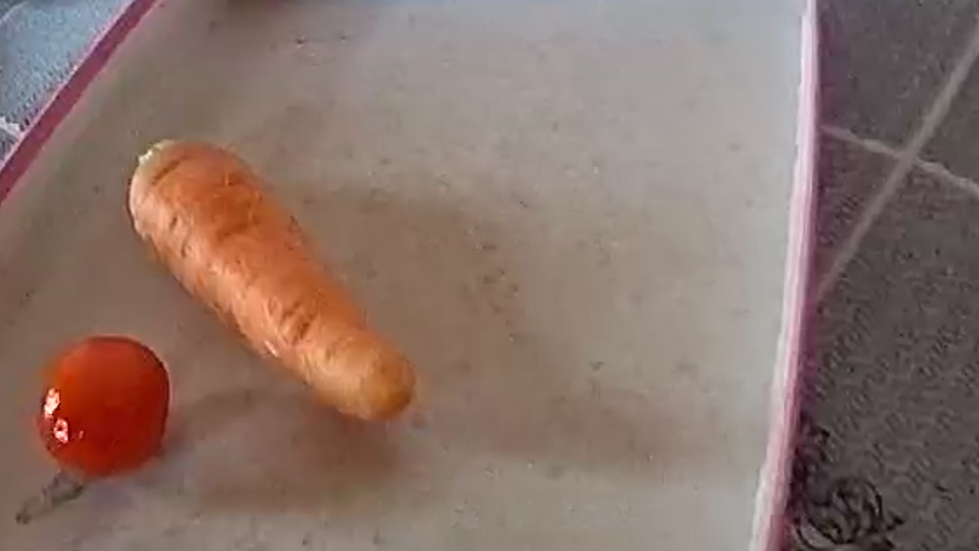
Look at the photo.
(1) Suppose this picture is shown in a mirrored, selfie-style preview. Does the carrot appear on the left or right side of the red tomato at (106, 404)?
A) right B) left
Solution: B
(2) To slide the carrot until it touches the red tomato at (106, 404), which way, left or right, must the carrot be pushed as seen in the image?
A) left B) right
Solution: A
